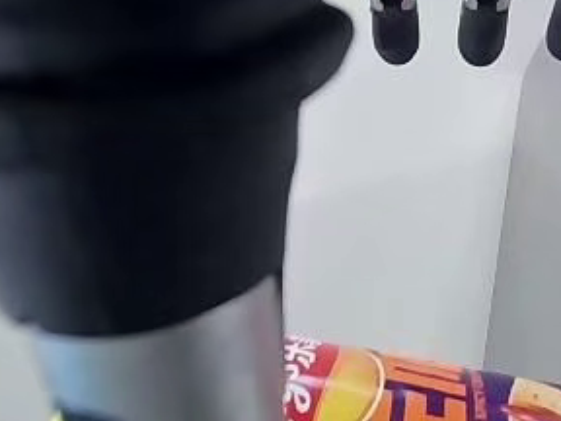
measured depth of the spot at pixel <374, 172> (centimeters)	67
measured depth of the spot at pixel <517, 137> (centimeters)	65
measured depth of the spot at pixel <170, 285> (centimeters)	7
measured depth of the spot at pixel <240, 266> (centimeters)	7
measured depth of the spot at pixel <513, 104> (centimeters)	66
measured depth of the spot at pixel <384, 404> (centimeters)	16
